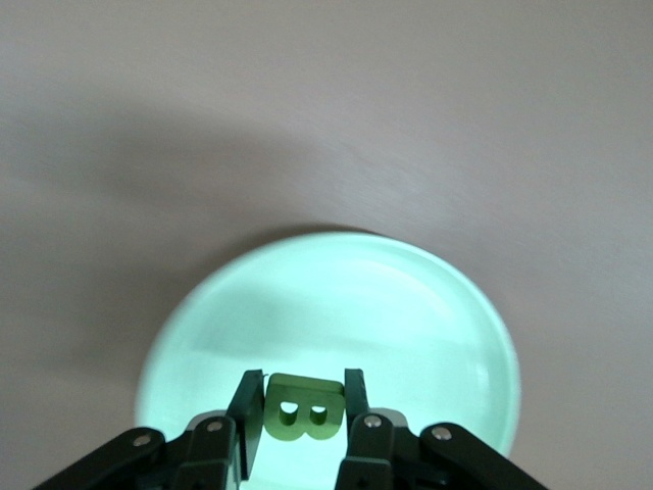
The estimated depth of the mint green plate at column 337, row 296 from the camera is 8.4 inches.
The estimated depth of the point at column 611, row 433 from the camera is 10.3 inches.
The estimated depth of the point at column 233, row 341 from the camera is 8.3 inches.
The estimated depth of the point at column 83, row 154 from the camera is 7.5 inches.
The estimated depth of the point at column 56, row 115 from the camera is 7.3 inches.
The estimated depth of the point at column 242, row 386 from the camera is 5.6 inches.
